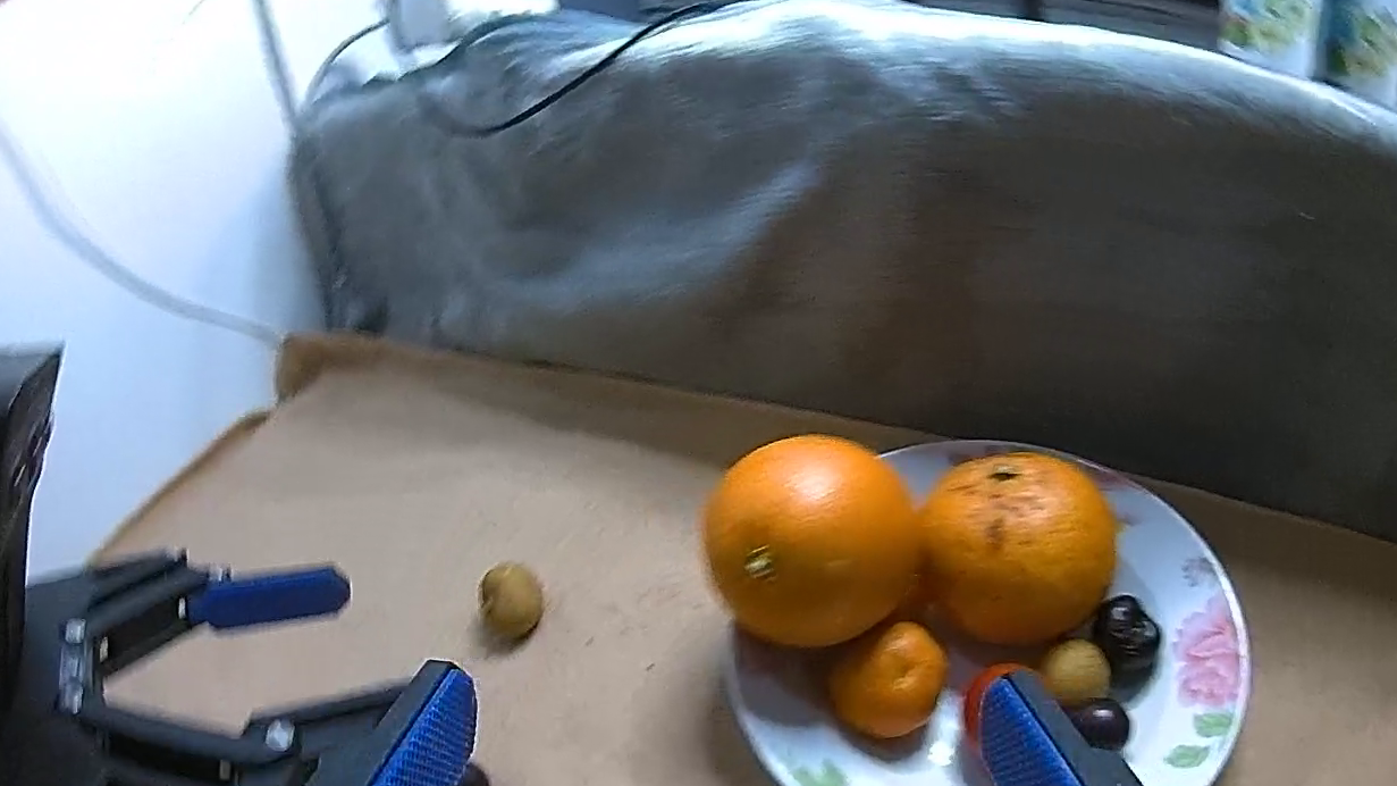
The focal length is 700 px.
In a horizontally flipped copy of this photo, which side would the tan longan be on compared with the small mandarin at (889, 676), right or left? Answer: right
If you trim the photo inward from its right edge, which gets cut off first, the tan longan or the small mandarin at (889, 676)? Answer: the small mandarin
